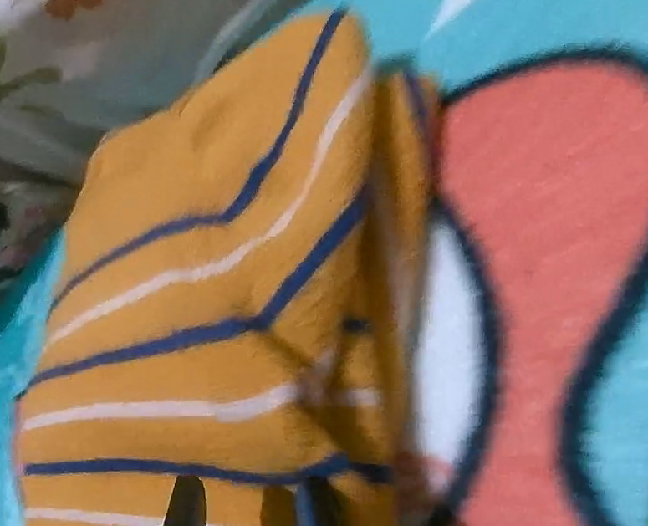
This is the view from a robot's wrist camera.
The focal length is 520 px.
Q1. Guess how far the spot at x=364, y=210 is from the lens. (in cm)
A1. about 14.6 cm

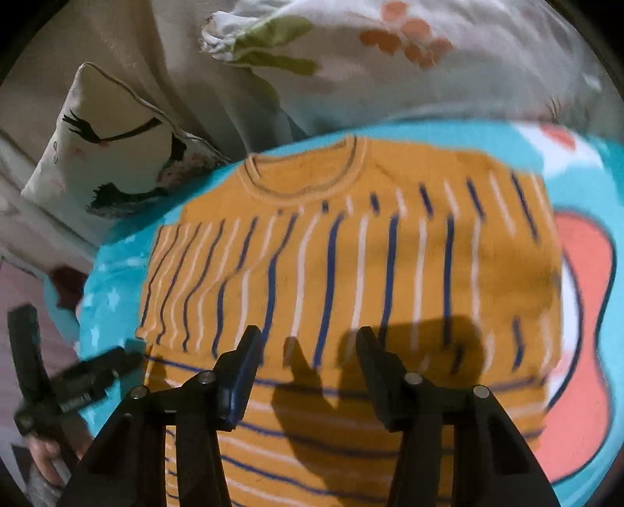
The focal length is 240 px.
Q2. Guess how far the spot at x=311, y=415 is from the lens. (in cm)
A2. about 14.2 cm

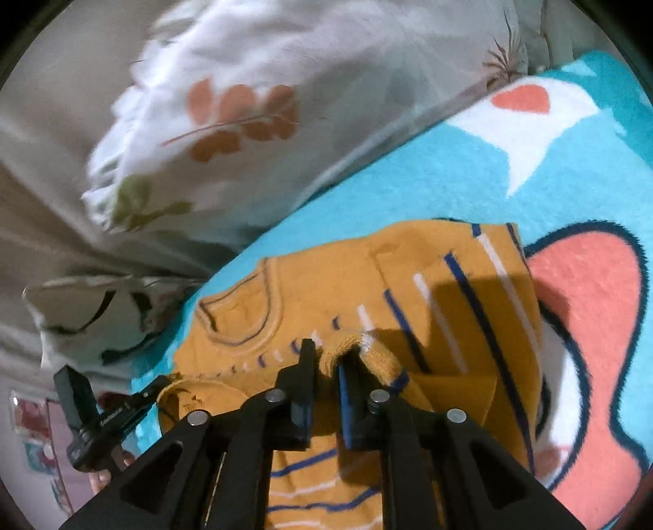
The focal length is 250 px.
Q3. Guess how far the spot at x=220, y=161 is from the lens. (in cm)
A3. about 15.5 cm

